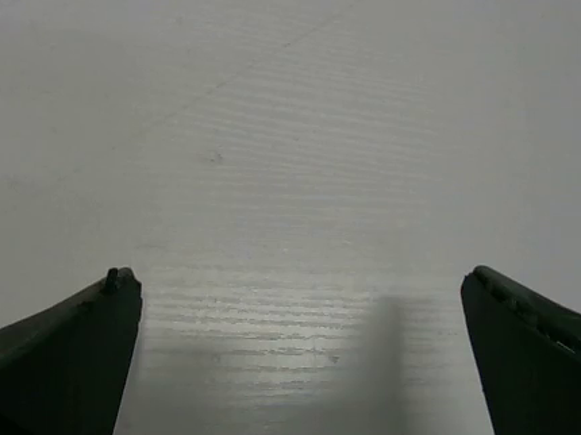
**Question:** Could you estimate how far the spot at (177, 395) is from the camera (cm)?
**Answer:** Roughly 15.6 centimeters

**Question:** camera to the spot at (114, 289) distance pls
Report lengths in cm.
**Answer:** Roughly 13.0 centimeters

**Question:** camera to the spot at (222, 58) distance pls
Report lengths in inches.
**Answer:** Roughly 7.5 inches

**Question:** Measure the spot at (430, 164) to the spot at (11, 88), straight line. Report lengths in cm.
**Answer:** Roughly 14.5 centimeters

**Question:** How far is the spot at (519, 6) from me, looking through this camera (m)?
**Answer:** Roughly 0.223 meters

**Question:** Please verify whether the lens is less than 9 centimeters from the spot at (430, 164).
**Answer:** No

